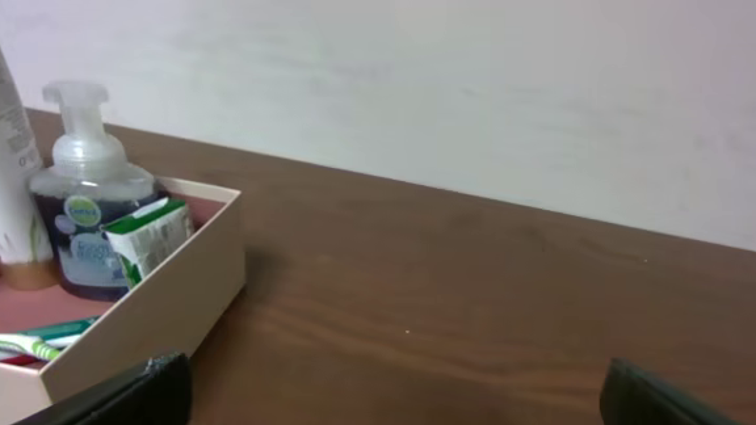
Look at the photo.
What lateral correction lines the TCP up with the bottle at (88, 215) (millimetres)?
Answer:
left: 209
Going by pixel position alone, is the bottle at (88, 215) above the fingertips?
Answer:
yes
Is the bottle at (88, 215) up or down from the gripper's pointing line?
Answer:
down
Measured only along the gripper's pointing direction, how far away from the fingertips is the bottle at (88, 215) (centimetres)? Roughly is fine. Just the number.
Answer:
20
